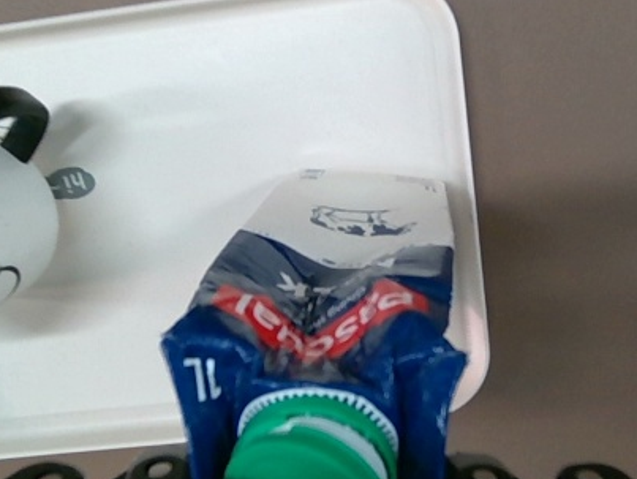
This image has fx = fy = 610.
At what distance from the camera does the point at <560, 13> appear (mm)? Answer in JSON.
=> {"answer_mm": 277}
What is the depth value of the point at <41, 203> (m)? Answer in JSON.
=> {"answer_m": 0.310}
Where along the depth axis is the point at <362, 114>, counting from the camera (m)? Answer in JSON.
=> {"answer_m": 0.295}
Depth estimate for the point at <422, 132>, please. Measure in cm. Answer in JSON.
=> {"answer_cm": 29.2}
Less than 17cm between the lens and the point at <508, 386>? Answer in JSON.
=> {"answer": false}
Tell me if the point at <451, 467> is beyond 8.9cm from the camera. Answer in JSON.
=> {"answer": true}
